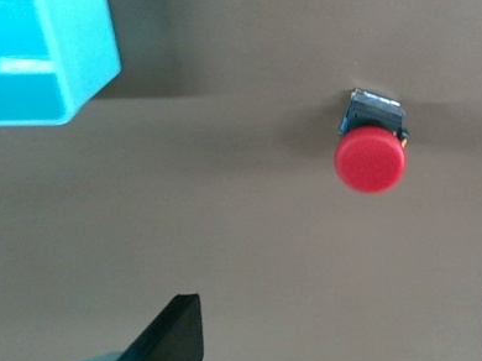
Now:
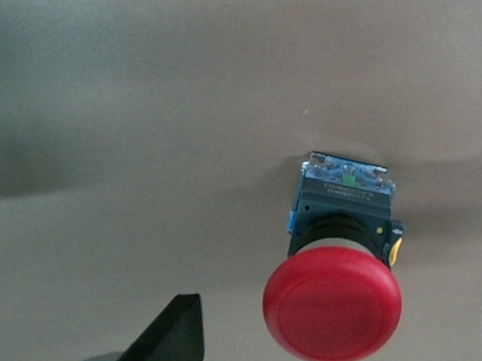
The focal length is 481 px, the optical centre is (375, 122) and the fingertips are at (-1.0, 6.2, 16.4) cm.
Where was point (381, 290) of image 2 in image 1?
[397, 153]
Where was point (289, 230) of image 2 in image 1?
[342, 129]
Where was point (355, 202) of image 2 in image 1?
[382, 116]
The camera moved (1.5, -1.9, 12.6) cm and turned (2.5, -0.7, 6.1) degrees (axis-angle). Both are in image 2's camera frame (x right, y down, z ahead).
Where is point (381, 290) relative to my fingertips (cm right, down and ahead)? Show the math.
In image 1: (397, 153)
Lens distortion: small
With the camera's turn undone = (397, 153) rotated by (-2.5, 0.7, -6.1) degrees = (407, 171)
Disparity in y = 171 - 290 = -119 px
Pixels from centre = 171 - 122 = 49 px
Depth = (focal length · move down - pixels from centre · move ahead) / disparity = (481 · (-1.9) - 49 · 12.6) / (-119) = (-913.9 - 617.4) / (-119) = -1531.3 / (-119) = 12.9 cm
Right of the camera = (x - centre x) · depth / focal length = (381 - 375) · 12.9 / 481 = 0.2 cm
Down from the camera = (y - centre y) · depth / focal length = (290 - 122) · 12.9 / 481 = 4.5 cm
From the fingertips = (right, down, depth) - fingertips = (0.2, 4.5, 12.9) - (-1.0, 6.2, 16.4) = (1.2, -1.7, -3.5) cm
Would the fingertips close on that exact spot? no
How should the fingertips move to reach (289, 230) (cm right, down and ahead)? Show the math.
In image 1: (342, 129)
Lens distortion: small
With the camera's turn undone = (342, 129) rotated by (-2.5, 0.7, -6.1) degrees = (350, 153)
Disparity in y = 153 - 230 = -77 px
Pixels from centre = 153 - 122 = 31 px
Depth = (focal length · move down - pixels from centre · move ahead) / disparity = (481 · (-1.9) - 31 · 12.6) / (-77) = (-913.9 - 390.6) / (-77) = -1304.5 / (-77) = 16.9 cm
Right of the camera = (x - centre x) · depth / focal length = (289 - 375) · 16.9 / 481 = -3.0 cm
Down from the camera = (y - centre y) · depth / focal length = (230 - 122) · 16.9 / 481 = 3.8 cm
From the fingertips = (right, down, depth) - fingertips = (-3.0, 3.8, 16.9) - (-1.0, 6.2, 16.4) = (-2.0, -2.4, 0.5) cm
Would the fingertips close on that exact spot? no
